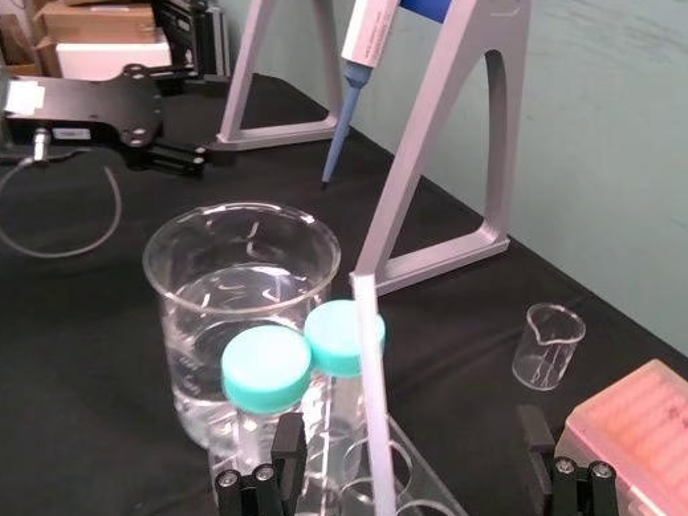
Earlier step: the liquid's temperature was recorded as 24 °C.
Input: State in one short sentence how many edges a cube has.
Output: A cube has 12 edges.
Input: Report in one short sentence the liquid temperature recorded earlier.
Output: The recorded liquid temperature was 24 °C.
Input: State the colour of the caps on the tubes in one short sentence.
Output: The caps are turquoise.
Input: From where this photo was taken, how far away is the spot at (652, 398)?
Output: 0.293 meters
Input: Which one is deeper in the image, the spot at (49, 198) or the spot near (371, 398)?
Output: the spot at (49, 198)
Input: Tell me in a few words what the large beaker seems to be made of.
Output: Clear glass
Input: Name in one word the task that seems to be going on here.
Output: Pipetting
